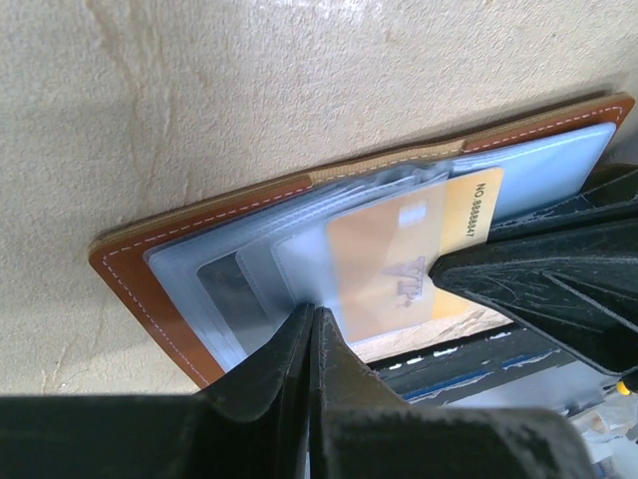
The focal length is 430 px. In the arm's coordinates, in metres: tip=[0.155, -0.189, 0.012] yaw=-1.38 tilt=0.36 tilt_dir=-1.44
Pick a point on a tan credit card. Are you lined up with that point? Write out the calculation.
Tan credit card: at (392, 237)
Where the gripper would land: (303, 289)
Offset right in the image ≈ 0.026 m
Offset up in the image ≈ 0.030 m
Image right, in the arm's axes = (cos(yaw), sin(yaw)) = (cos(-1.38), sin(-1.38)) = (0.190, -0.982)
Image up, in the arm's axes = (-sin(yaw), cos(yaw)) = (0.982, 0.190)
Move = offset right × image right + offset up × image up = 0.026 × (0.190, -0.982) + 0.030 × (0.982, 0.190) = (0.034, -0.020) m
Goal = tip + move = (0.155, -0.189) + (0.034, -0.020) = (0.189, -0.209) m
Distance to move = √(0.034² + (-0.020)²) = 0.039 m
Lined up (within 0.02 m)? 0.039 ≥ 0.02, so no
